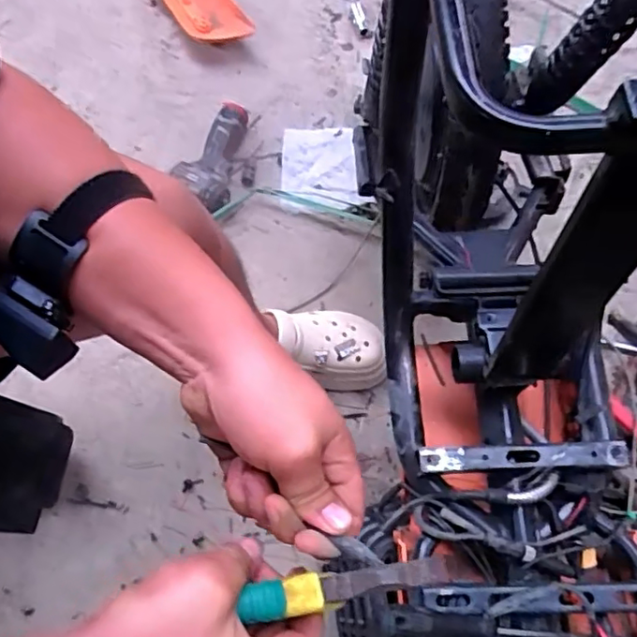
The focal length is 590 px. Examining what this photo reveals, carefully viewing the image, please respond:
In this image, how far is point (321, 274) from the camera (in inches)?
40.00

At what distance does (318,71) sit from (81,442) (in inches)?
31.79

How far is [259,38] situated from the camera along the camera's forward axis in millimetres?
1197

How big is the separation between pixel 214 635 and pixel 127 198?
23.7cm

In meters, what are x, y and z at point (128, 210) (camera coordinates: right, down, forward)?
(-0.108, -0.061, 0.332)

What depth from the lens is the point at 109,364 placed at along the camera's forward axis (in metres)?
0.93

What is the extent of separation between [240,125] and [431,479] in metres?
0.74

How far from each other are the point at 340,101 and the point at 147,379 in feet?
2.06

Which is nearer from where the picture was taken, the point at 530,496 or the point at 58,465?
the point at 530,496

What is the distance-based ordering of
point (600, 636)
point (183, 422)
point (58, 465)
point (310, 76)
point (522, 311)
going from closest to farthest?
point (522, 311) → point (600, 636) → point (58, 465) → point (183, 422) → point (310, 76)

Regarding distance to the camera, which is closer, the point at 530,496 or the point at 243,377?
the point at 243,377

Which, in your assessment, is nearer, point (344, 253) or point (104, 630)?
point (104, 630)

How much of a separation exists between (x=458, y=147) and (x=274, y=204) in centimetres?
43.1

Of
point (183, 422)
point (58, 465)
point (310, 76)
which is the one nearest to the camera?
point (58, 465)

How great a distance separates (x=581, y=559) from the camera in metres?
0.55

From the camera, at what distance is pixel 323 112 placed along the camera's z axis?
1.12 meters

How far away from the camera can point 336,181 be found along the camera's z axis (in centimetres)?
106.3

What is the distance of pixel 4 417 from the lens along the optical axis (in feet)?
2.33

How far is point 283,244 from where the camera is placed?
3.411ft

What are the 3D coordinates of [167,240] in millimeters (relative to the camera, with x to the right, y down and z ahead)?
(-86, -44, 330)

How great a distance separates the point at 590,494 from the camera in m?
0.55

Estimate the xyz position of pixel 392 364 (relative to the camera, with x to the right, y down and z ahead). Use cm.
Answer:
(7.7, 4.9, 62.5)

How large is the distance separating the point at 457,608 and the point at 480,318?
0.27 metres
